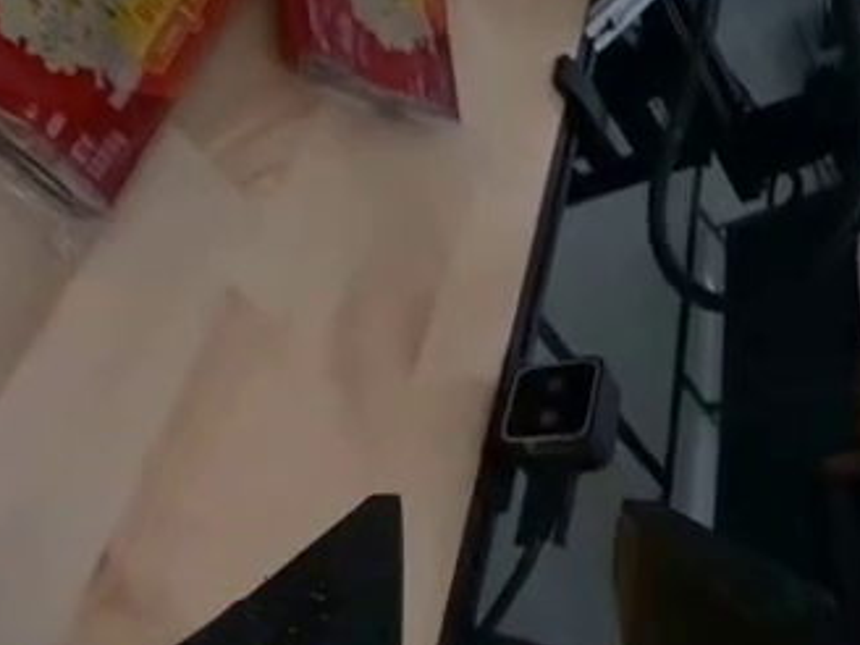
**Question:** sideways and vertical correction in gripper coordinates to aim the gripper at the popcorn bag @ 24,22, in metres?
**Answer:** Left by 0.128 m, then up by 0.071 m.

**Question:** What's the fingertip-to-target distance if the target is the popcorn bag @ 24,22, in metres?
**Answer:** Approx. 0.217 m.

